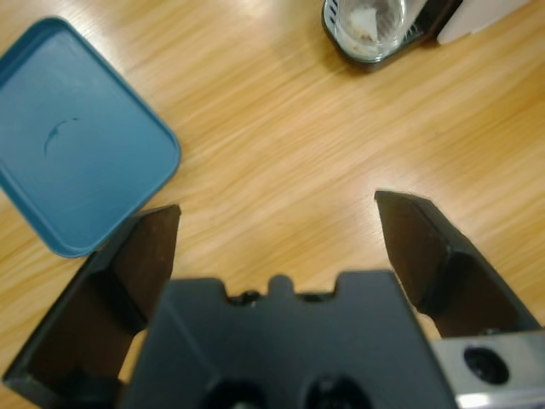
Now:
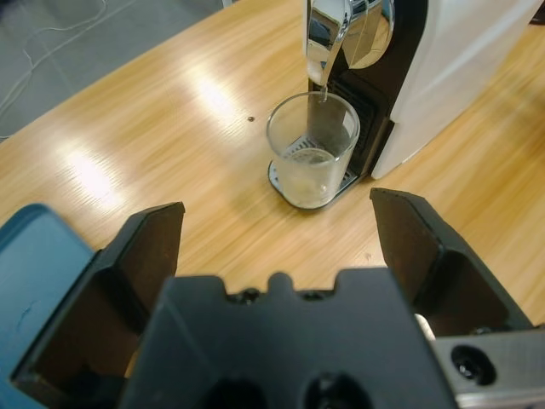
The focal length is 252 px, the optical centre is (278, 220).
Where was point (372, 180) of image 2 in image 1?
[436, 45]
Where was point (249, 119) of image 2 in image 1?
out of view
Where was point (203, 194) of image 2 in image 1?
[240, 30]
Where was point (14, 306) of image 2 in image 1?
[37, 127]
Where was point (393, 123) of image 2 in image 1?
out of view
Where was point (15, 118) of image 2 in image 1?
out of view
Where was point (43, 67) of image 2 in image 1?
out of view
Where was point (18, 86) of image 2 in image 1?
out of view
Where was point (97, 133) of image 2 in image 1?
out of view
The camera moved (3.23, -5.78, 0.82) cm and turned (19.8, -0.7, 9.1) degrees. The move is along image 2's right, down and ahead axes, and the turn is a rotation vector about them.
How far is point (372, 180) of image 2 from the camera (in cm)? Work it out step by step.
In image 1: (436, 45)
Lens distortion: small
Corrected for the turn = (436, 45) rotated by (-19.8, 0.7, -9.1) degrees = (395, 133)
Shift in y = 133 - 180 = -47 px
Pixels from centre = 133 - 220 = -87 px
Depth = (focal length * move down - pixels from centre * move ahead) / shift = (252 * (-5.78) - (-87) * 0.82) / (-47) = (-1456.56 - (-71.34)) / (-47) = -1385.22 / (-47) = 29.5 cm
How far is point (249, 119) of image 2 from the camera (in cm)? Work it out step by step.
In image 1: out of view, so can't triangulate
Estimated depth ~ 34.4 cm
